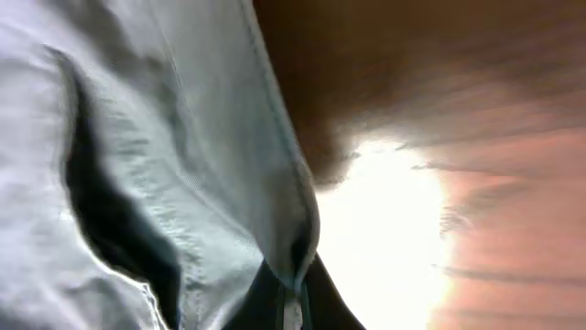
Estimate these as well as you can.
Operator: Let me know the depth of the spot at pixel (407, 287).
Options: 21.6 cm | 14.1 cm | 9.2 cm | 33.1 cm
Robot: 14.1 cm
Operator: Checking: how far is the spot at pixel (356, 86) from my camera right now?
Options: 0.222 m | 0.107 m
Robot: 0.107 m
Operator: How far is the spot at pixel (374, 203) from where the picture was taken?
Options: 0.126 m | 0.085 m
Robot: 0.126 m
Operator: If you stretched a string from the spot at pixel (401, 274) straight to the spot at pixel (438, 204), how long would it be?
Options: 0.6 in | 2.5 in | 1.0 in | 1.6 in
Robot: 1.6 in
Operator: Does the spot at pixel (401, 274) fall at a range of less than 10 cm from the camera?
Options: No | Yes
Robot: No
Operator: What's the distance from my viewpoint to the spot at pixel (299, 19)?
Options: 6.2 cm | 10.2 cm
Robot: 10.2 cm
